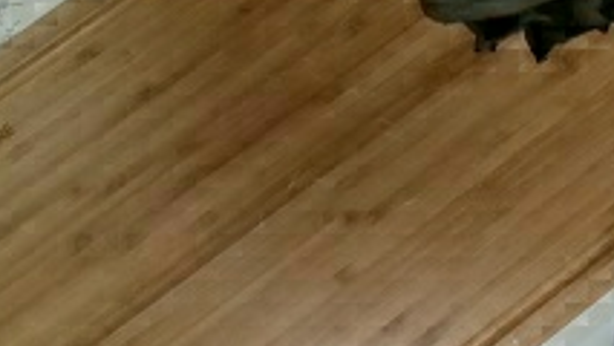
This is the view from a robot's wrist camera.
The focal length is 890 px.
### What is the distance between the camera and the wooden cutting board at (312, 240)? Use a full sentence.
Measured from the camera, the wooden cutting board at (312, 240) is 45.3 centimetres away.

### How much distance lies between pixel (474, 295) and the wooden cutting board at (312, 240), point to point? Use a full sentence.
Measured point to point, pixel (474, 295) and the wooden cutting board at (312, 240) are 8.7 centimetres apart.

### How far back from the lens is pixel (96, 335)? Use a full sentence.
From where the picture was taken, pixel (96, 335) is about 45.2 centimetres away.

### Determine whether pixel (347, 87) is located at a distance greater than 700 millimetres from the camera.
No.

